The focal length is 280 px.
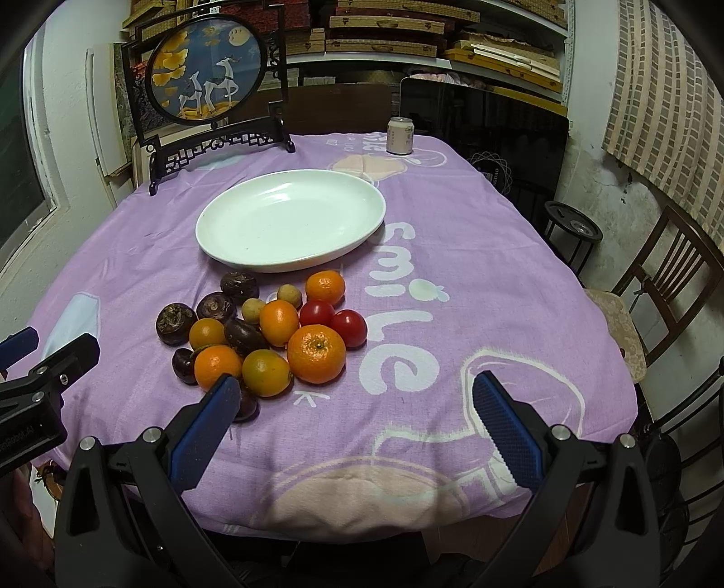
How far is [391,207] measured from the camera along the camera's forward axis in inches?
16.01

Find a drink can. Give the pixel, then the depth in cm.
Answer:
[400,135], 57.9 cm

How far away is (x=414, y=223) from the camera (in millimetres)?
376

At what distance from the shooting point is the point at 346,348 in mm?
237

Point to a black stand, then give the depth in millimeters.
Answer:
(208,81), 446 millimeters

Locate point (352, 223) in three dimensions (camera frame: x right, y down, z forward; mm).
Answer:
(-8, -96, 363)

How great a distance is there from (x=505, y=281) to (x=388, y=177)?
0.307m

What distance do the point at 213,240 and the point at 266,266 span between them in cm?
12.6

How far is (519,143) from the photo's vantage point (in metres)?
1.114

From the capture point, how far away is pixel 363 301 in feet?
0.902

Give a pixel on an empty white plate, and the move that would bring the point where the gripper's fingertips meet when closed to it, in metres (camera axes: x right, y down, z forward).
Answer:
(289, 220), offset (-0.097, -0.141, 0.242)

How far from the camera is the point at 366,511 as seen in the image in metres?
0.140

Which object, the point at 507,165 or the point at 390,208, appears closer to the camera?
the point at 390,208

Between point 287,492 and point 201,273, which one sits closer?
point 287,492

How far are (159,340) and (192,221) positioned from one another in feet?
0.785

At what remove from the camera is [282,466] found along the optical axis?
0.520 ft

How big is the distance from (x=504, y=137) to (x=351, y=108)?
78.1 centimetres

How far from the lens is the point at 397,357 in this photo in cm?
23.0

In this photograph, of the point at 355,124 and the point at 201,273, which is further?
the point at 355,124

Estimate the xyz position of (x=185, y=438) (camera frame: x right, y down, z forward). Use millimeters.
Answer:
(-51, 42, 63)
